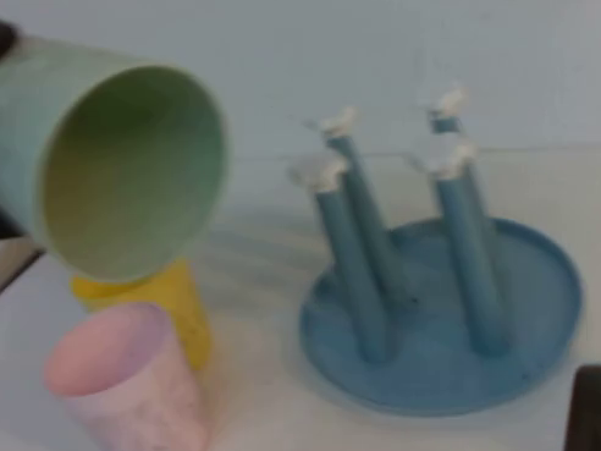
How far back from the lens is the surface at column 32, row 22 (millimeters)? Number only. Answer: 746
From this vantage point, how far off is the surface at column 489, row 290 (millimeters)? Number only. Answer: 420
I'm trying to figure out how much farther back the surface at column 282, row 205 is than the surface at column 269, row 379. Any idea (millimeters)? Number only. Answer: 152
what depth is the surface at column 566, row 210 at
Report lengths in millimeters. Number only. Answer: 495
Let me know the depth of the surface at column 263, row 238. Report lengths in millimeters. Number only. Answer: 592
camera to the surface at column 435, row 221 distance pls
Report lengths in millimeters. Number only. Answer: 527
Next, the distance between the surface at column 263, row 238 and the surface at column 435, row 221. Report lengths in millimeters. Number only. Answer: 143
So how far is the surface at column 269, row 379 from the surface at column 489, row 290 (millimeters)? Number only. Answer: 149
